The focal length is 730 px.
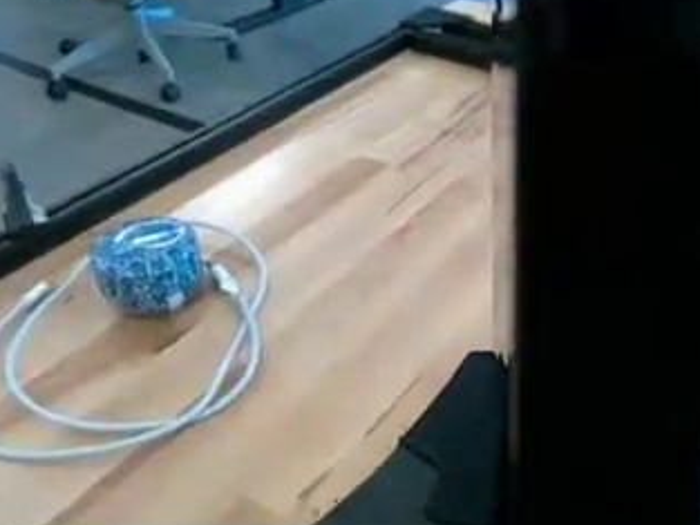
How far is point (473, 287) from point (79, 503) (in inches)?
10.01

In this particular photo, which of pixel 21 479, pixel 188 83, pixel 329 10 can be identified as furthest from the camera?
pixel 329 10

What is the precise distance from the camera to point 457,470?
69 millimetres

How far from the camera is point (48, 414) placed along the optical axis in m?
0.42

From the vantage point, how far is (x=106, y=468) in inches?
15.25

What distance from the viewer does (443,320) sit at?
17.73 inches

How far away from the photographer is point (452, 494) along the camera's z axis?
0.06 m

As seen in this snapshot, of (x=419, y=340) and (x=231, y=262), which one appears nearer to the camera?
(x=419, y=340)

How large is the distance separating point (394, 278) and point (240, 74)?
7.915ft

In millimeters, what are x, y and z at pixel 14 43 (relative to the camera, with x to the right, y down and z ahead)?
(-1344, -894, 3203)

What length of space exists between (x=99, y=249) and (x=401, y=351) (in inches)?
7.58

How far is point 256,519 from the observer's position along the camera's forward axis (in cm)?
35.4

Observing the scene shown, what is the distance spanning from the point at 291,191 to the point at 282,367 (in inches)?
7.54

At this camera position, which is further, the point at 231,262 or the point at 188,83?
the point at 188,83

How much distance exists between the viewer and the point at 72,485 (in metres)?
0.38

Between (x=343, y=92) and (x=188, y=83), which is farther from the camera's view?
(x=188, y=83)

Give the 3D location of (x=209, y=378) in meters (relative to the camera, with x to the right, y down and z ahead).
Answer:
(-0.077, 0.066, 0.428)

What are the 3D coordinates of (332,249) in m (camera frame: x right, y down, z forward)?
(-0.010, -0.009, 0.519)

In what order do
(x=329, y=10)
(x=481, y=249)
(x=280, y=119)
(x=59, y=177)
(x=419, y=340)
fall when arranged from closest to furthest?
(x=419, y=340) < (x=481, y=249) < (x=280, y=119) < (x=59, y=177) < (x=329, y=10)

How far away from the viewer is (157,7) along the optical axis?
305.6cm

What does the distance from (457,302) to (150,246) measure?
0.19 m

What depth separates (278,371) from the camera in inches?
16.93

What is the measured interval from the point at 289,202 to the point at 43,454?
0.25 metres
